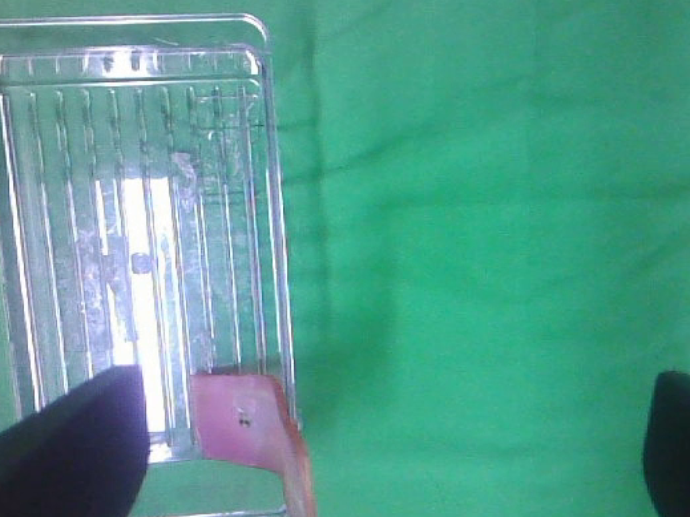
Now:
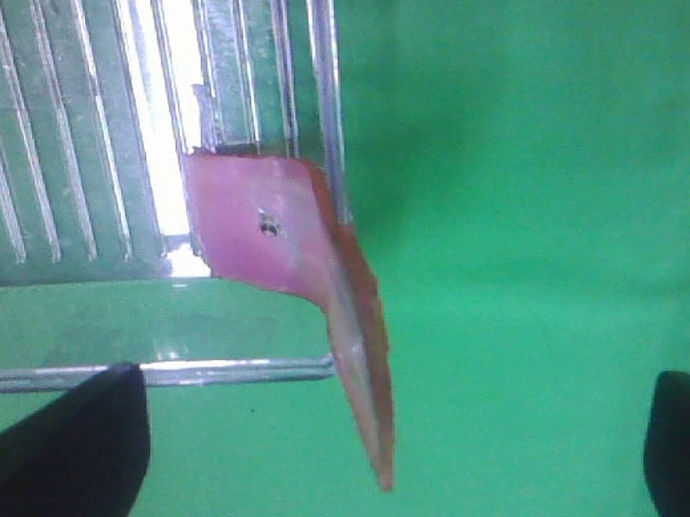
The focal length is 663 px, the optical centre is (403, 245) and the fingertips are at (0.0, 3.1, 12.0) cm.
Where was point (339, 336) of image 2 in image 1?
[291, 493]
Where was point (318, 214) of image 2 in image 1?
[277, 411]
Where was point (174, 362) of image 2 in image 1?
[179, 516]
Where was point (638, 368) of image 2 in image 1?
[503, 512]
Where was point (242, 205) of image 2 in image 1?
[228, 407]
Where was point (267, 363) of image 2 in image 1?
[243, 513]
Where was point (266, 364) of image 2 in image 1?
[242, 514]
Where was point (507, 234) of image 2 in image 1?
[406, 418]
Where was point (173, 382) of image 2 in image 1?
out of view
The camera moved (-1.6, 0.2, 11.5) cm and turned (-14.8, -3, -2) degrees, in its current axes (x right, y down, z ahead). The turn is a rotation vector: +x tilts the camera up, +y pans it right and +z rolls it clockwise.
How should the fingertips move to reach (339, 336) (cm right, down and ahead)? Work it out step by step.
Same point in image 1: (291, 493)
Lens distortion: small, but there's too little parallax to triangulate reliably
Estimated depth ≈ 14.0 cm
Right of the camera = (x - centre x) * depth / focal length = (339 - 403) * 14.0 / 663 = -1.4 cm
Down from the camera = (y - centre y) * depth / focal length = (336 - 245) * 14.0 / 663 = 1.9 cm
Offset = (right, down, depth) - fingertips = (-1.4, 1.9, 14.0) - (0.0, 3.1, 12.0) = (-1.4, -1.2, 2.0) cm
Between the fingers? no
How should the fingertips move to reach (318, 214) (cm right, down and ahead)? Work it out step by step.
Same point in image 1: (277, 411)
Lens distortion: small, but there's too little parallax to triangulate reliably
Estimated depth ≈ 18.7 cm
Right of the camera = (x - centre x) * depth / focal length = (318 - 403) * 18.7 / 663 = -2.4 cm
Down from the camera = (y - centre y) * depth / focal length = (214 - 245) * 18.7 / 663 = -0.9 cm
Offset = (right, down, depth) - fingertips = (-2.4, -0.9, 18.7) - (0.0, 3.1, 12.0) = (-2.4, -4.0, 6.7) cm
Between the fingers? no
